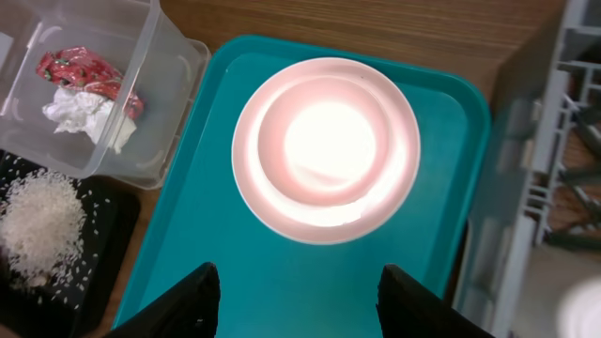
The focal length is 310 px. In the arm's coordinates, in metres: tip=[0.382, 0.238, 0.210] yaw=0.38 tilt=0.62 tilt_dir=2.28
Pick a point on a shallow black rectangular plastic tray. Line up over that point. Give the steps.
Shallow black rectangular plastic tray: pixel (54, 318)
Spot straight below the gripper: (346, 236)
Gap right in the picture ≈ -0.357 m
Gap up in the picture ≈ -0.109 m
Picture right, in the arm's axes = (cos(yaw), sin(yaw)) = (cos(0.38), sin(0.38)) = (0.929, 0.371)
Picture up, in the arm's axes = (-sin(yaw), cos(yaw)) = (-0.371, 0.929)
Move = gap right × picture right + gap up × picture up = -0.357 × (0.929, 0.371) + (-0.109) × (-0.371, 0.929) = (-0.291, -0.234) m
Target = tip + move = (0.382, 0.238) + (-0.291, -0.234) = (0.091, 0.004) m
Distance to move = √((-0.291)² + (-0.234)²) = 0.373 m
Lined up already (within 0.02 m)? 0.373 ≥ 0.02, so no
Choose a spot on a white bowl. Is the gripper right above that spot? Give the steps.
White bowl: pixel (326, 144)
Spot straight below the gripper: (346, 236)
Gap right in the picture ≈ -0.021 m
Gap up in the picture ≈ 0.093 m
Picture right, in the arm's axes = (cos(yaw), sin(yaw)) = (cos(0.38), sin(0.38)) = (0.929, 0.371)
Picture up, in the arm's axes = (-sin(yaw), cos(yaw)) = (-0.371, 0.929)
Move = gap right × picture right + gap up × picture up = -0.021 × (0.929, 0.371) + 0.093 × (-0.371, 0.929) = (-0.054, 0.079) m
Target = tip + move = (0.382, 0.238) + (-0.054, 0.079) = (0.328, 0.317) m
Distance to move = √((-0.054)² + 0.079²) = 0.096 m
Lined up (within 0.02 m)? 0.096 ≥ 0.02, so no
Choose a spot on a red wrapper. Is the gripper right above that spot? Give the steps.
Red wrapper: pixel (73, 67)
Spot straight below the gripper: (346, 236)
Gap right in the picture ≈ -0.330 m
Gap up in the picture ≈ 0.199 m
Picture right, in the arm's axes = (cos(yaw), sin(yaw)) = (cos(0.38), sin(0.38)) = (0.929, 0.371)
Picture up, in the arm's axes = (-sin(yaw), cos(yaw)) = (-0.371, 0.929)
Move = gap right × picture right + gap up × picture up = -0.330 × (0.929, 0.371) + 0.199 × (-0.371, 0.929) = (-0.380, 0.062) m
Target = tip + move = (0.382, 0.238) + (-0.380, 0.062) = (0.002, 0.300) m
Distance to move = √((-0.380)² + 0.062²) = 0.385 m
Lined up (within 0.02 m)? 0.385 ≥ 0.02, so no
